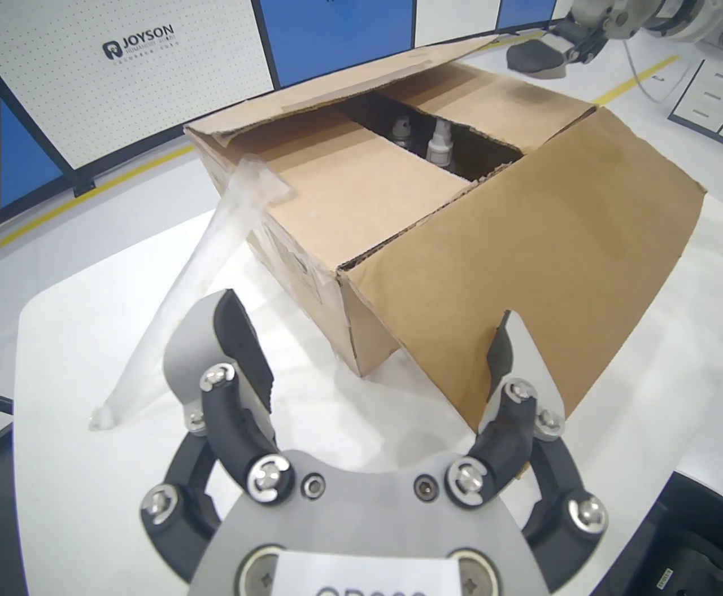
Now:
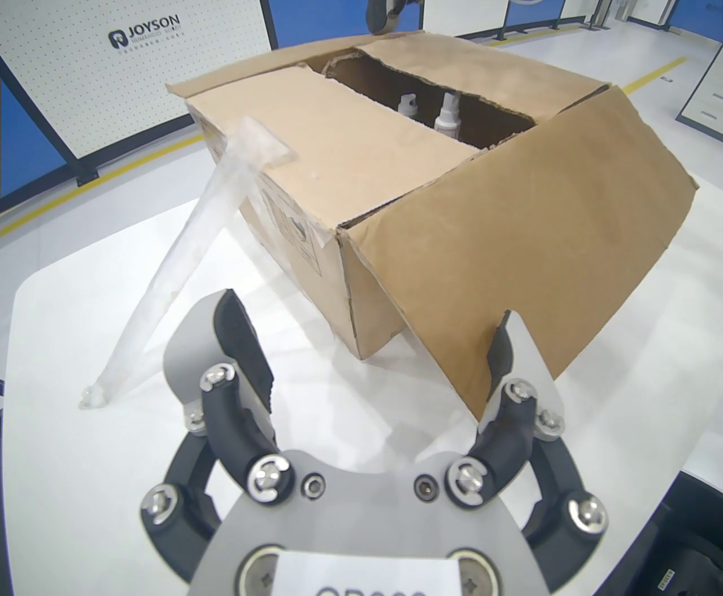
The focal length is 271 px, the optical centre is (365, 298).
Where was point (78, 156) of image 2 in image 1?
[74, 166]
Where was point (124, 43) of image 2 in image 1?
[118, 53]
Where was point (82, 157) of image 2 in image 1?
[78, 167]
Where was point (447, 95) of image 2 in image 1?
[439, 122]
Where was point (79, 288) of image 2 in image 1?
[84, 309]
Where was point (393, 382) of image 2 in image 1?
[392, 398]
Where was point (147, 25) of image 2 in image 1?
[141, 35]
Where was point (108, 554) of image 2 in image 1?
[123, 570]
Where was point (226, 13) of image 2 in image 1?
[219, 22]
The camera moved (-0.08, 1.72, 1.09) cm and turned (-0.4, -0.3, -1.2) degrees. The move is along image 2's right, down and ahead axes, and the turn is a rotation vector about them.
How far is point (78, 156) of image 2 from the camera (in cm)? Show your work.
Same point in image 1: (74, 166)
Lens distortion: too large to triangulate
Estimated depth ≈ 156.5 cm
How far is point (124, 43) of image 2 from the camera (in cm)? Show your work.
Same point in image 1: (118, 53)
Lens distortion: too large to triangulate
Estimated depth ≈ 137.2 cm
